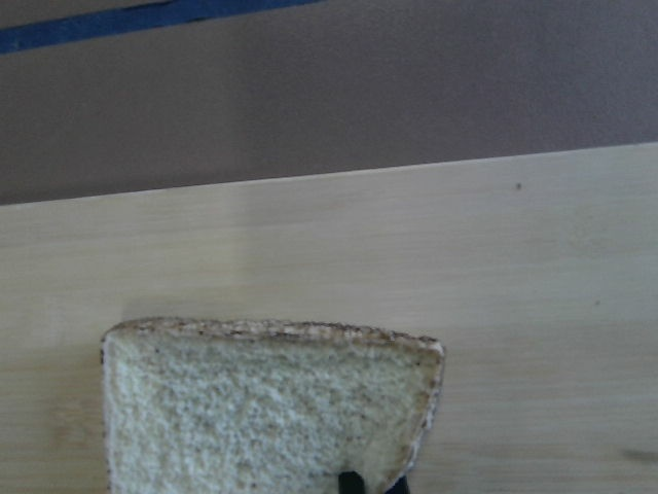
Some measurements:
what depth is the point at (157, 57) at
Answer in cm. 18.5
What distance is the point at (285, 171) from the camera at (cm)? 17.9
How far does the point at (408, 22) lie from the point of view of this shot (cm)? 17.3
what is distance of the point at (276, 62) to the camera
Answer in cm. 17.9
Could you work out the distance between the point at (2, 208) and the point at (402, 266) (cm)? 15.1
